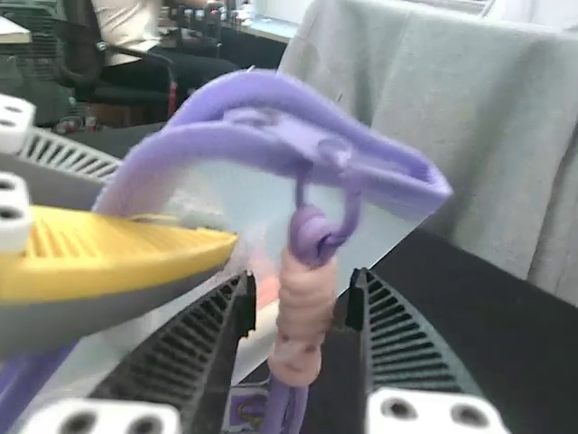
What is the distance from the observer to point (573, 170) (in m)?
0.538

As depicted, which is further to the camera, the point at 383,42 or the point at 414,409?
the point at 383,42

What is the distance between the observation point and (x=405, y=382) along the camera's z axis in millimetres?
85

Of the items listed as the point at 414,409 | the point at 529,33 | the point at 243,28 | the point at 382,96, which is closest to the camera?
the point at 414,409

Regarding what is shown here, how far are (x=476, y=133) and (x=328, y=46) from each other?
277mm

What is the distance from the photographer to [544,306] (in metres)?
0.390

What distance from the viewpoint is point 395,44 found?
2.021 ft

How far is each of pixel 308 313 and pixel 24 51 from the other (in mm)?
1842

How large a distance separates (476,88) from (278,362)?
1.774ft

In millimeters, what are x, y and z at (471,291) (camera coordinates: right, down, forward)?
(181, 76, 397)

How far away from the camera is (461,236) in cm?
62.4

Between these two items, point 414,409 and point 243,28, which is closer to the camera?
point 414,409

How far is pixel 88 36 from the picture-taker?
1.401 metres

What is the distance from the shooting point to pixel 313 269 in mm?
133

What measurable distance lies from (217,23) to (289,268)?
2.184 metres

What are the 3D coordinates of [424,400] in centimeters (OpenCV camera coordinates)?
(2.6, 3.5, 7.7)

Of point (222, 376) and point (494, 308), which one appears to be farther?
point (494, 308)

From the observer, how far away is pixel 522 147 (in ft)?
1.795

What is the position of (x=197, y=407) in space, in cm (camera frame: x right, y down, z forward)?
(-1.7, 3.8, 8.0)

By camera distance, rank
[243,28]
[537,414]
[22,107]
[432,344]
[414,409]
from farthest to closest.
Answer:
[243,28] > [537,414] > [22,107] > [432,344] > [414,409]

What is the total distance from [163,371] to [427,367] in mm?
57

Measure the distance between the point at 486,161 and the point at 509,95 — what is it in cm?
9.2

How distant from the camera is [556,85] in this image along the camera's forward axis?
0.509 m
